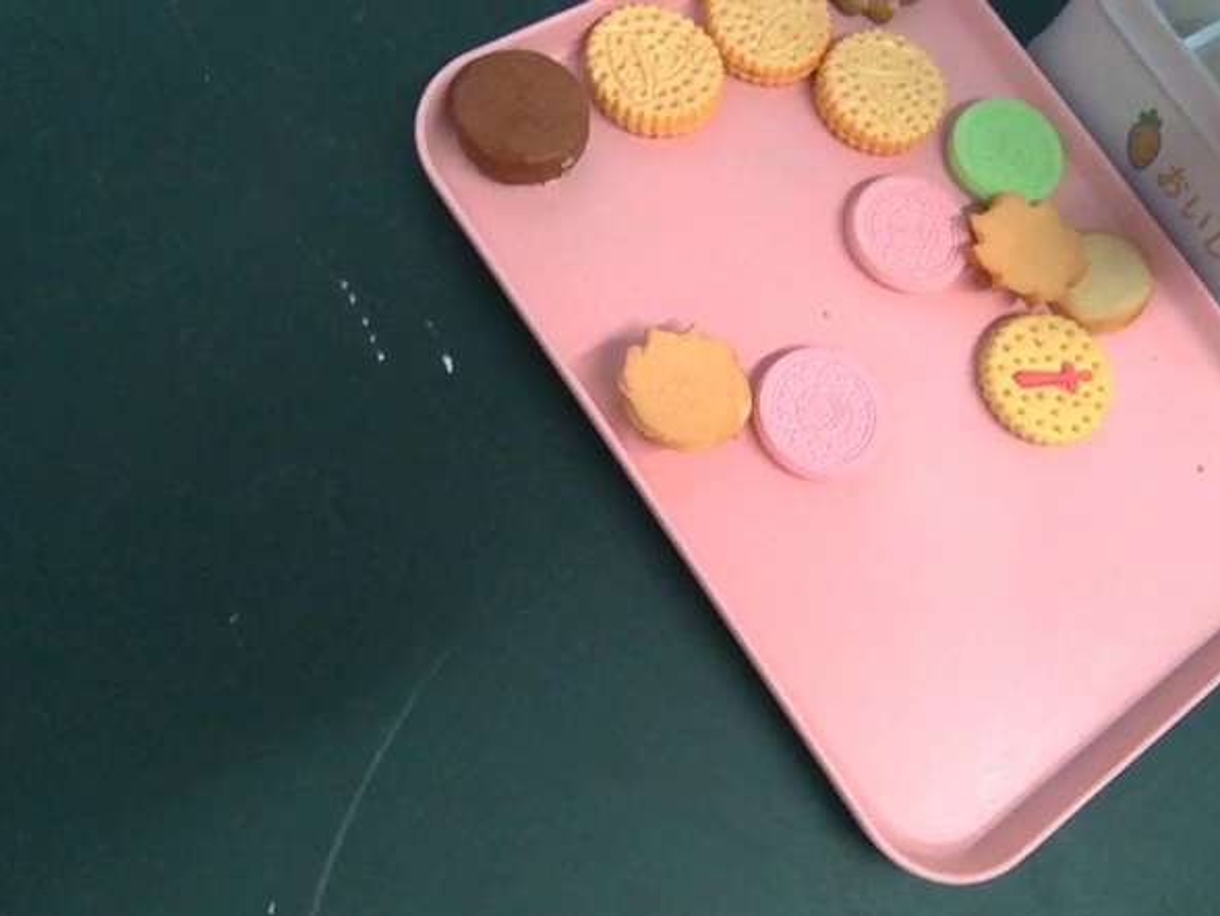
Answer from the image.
> Seen from the wrist camera, is moving the white divided box at (1214, 88) toward the orange cookie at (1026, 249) a move to the right or to the left?
left
> For grasp planning: is the width of the orange cookie less than 7 centimeters? Answer yes or no.
yes
> To place the pink tray at (1001, 599) at the white divided box at (1214, 88), which direction across the image would it travel, left or right?
right
> The white divided box at (1214, 88) is the goal: which vertical direction on screen gets the orange cookie there?
up
